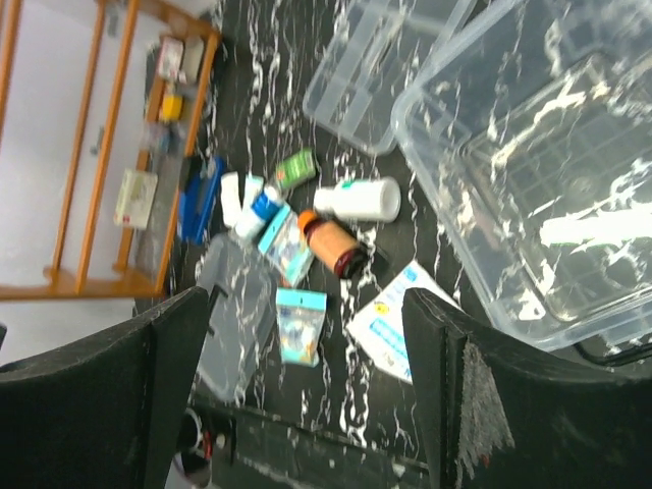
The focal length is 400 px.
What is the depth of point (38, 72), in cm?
77.1
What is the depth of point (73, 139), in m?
0.803
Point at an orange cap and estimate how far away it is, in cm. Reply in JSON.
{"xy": [307, 216], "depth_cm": 49.5}
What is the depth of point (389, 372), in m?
0.422
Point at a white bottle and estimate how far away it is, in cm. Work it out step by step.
Location: (357, 199)
Endpoints: (357, 180), (357, 219)
Size in pixels = 219 - 180 = 39 px
Actual size ~ 4.2 cm
Distance = focal length * actual size / size in pixels = 400 * 4.2 / 39 = 43.1 cm
